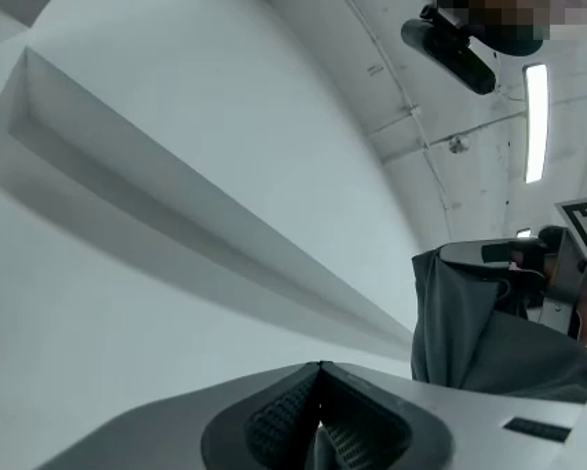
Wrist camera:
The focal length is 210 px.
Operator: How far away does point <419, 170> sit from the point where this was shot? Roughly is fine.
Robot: Maybe 6 ft.
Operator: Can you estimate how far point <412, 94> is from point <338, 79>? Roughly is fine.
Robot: 2 ft or so.
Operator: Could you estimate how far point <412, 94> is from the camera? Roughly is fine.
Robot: I'd estimate 5 ft.
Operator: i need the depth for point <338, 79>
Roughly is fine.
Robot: Roughly 5 ft.
